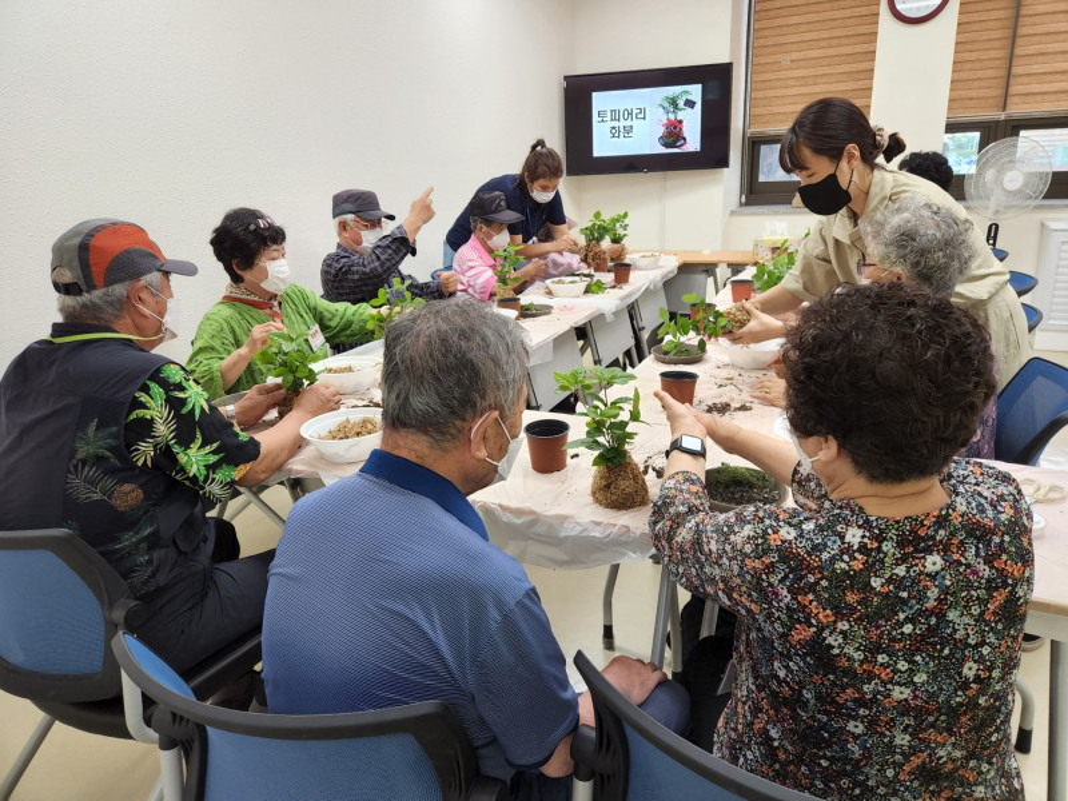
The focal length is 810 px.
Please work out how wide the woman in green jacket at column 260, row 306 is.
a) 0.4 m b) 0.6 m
a)
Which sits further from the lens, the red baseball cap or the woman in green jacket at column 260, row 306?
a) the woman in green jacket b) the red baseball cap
a)
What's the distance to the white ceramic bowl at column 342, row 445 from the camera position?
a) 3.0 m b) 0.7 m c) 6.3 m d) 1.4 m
d)
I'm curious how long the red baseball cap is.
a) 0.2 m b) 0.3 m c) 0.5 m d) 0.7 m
a)
